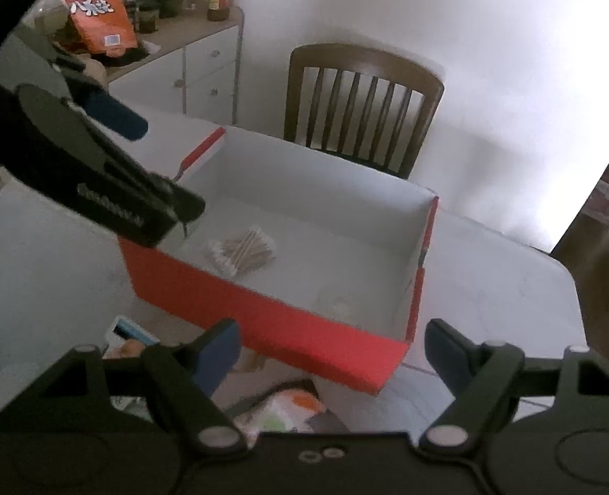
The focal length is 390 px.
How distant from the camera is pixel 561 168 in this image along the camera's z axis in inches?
40.10

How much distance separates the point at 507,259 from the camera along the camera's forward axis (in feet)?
1.693

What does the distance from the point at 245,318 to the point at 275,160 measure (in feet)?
0.703

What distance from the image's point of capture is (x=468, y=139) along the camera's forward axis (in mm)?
1104

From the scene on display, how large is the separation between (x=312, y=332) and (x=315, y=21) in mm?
1053

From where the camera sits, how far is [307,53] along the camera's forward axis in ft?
3.249

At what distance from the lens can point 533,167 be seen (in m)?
1.064

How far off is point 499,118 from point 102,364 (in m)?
1.204

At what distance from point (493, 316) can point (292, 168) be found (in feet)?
1.029

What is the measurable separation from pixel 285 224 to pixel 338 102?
0.766m

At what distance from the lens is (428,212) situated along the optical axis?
414 mm

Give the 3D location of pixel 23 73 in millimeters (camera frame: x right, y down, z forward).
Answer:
(-125, -73, 123)

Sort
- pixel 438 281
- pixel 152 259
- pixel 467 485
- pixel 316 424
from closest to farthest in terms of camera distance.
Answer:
1. pixel 467 485
2. pixel 316 424
3. pixel 152 259
4. pixel 438 281

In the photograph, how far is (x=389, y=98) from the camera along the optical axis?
3.551ft

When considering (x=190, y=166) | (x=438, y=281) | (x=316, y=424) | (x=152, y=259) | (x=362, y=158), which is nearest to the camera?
(x=316, y=424)

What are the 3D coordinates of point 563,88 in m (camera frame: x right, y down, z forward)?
(0.738, -0.457, 0.861)

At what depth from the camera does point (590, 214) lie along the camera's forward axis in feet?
6.461

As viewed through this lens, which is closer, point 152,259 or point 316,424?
point 316,424

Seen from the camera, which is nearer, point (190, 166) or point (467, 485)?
point (467, 485)

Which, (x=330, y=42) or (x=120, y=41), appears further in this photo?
(x=330, y=42)

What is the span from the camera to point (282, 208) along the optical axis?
513 millimetres

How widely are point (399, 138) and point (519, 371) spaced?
1162mm

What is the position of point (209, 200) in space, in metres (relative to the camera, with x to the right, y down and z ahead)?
(-0.125, -0.061, 0.496)
